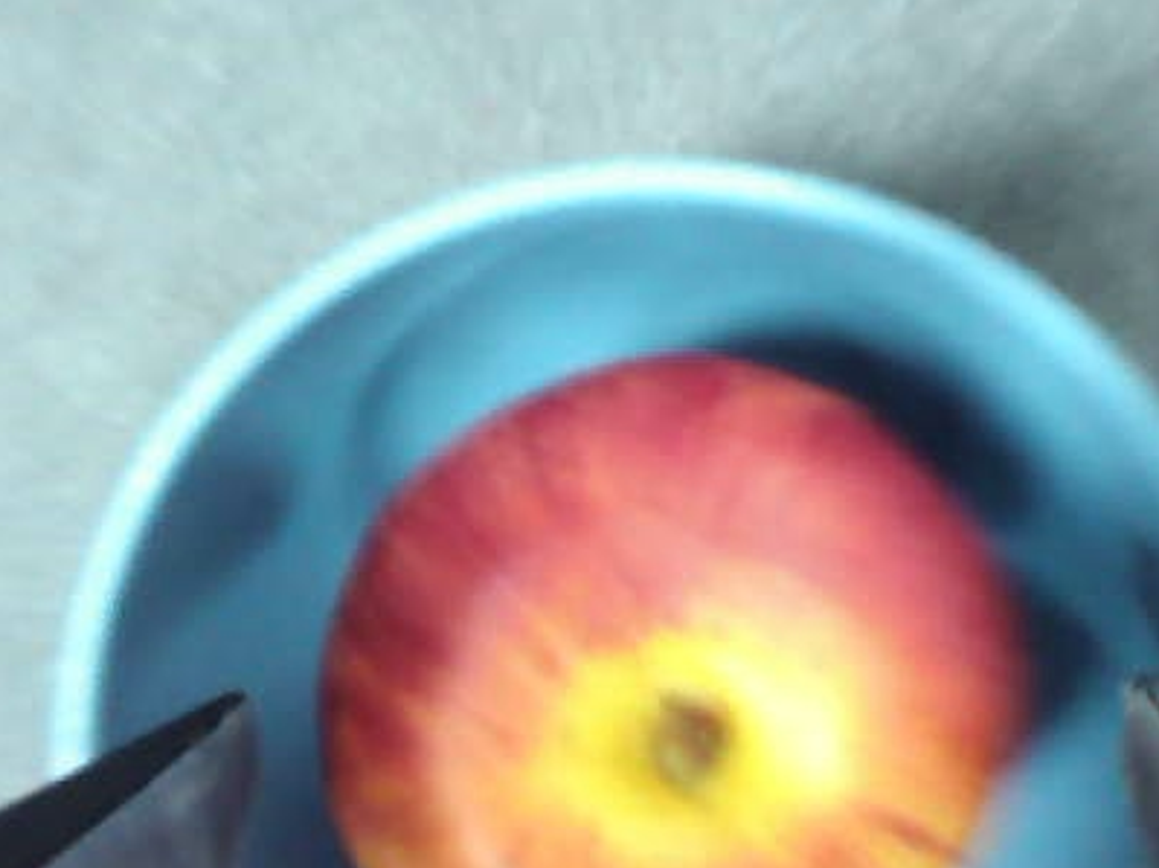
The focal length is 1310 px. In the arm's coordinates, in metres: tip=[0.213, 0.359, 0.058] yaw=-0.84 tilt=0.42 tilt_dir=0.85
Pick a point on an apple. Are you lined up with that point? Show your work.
Apple: pixel (672, 680)
Spot straight below the gripper: (704, 727)
Offset right in the image ≈ -0.002 m
Offset up in the image ≈ 0.006 m
Image right, in the arm's axes = (cos(yaw), sin(yaw)) = (cos(-0.84), sin(-0.84)) = (0.667, -0.745)
Image up, in the arm's axes = (-sin(yaw), cos(yaw)) = (0.745, 0.667)
Move = offset right · image right + offset up · image up = -0.002 · (0.667, -0.745) + 0.006 · (0.745, 0.667) = (0.003, 0.005) m
Target = tip + move = (0.213, 0.359) + (0.003, 0.005) = (0.216, 0.364) m
Distance to move = √(0.003² + 0.005²) = 0.006 m
Lined up (within 0.02 m)? 0.006 < 0.02, so yes
